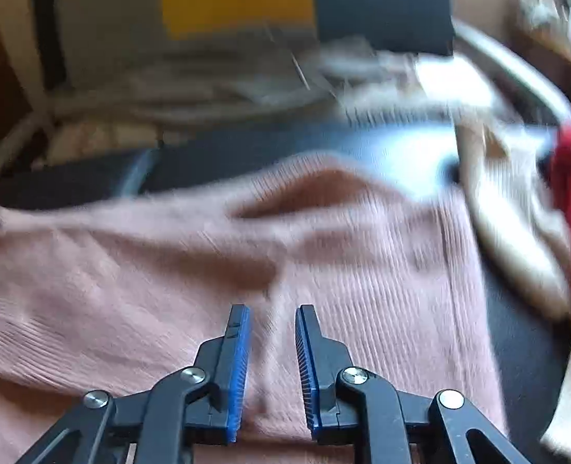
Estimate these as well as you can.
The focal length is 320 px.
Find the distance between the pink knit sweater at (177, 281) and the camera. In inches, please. 6.5 inches
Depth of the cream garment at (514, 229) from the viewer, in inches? 7.1 inches
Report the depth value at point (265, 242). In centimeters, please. 17.0 centimeters
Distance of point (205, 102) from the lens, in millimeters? 546 millimeters
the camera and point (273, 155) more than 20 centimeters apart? Yes
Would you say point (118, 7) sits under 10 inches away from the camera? No
